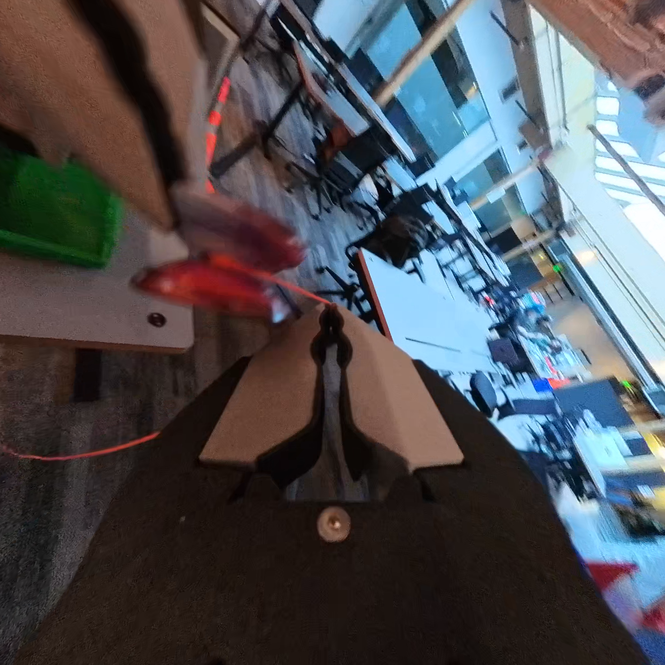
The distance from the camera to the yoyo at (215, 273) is 9 cm.
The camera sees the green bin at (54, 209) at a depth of 56 cm.
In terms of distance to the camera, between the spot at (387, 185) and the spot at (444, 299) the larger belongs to the spot at (387, 185).
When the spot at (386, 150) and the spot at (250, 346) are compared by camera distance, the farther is the spot at (386, 150).
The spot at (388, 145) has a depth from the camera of 254 cm.
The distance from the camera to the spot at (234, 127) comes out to 267 cm.
